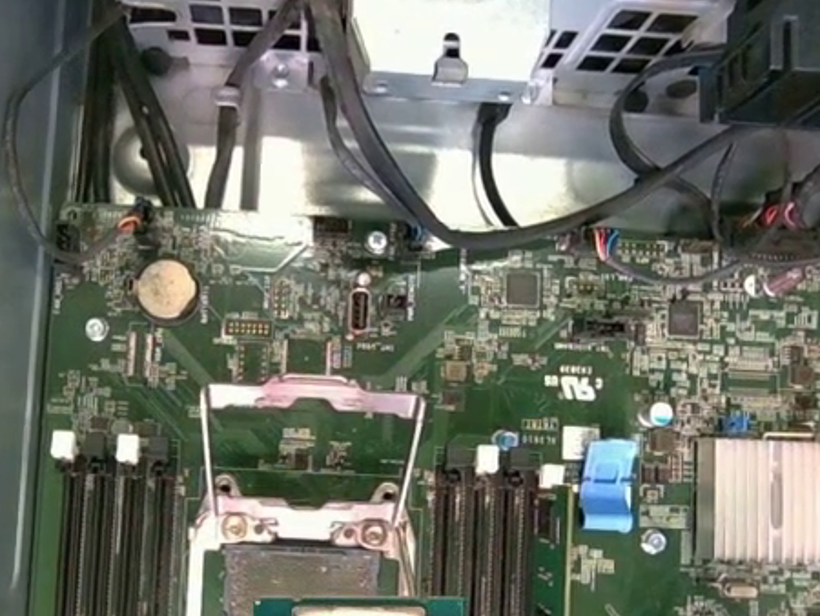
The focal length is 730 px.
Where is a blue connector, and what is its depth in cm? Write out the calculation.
Location: (607, 482)
Endpoints: (605, 530), (610, 439)
Apparent size = sqrt((610 - 605)**2 + (530 - 439)**2) = 91 px
True size ~ 3.1 cm
Depth = focal length * true size / apparent size = 730 * 3.1 / 91 = 24.9 cm
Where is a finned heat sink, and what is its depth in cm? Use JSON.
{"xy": [779, 500], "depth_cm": 23.9}
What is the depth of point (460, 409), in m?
0.25
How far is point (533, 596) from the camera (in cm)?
23.5
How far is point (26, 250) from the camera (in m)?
0.23
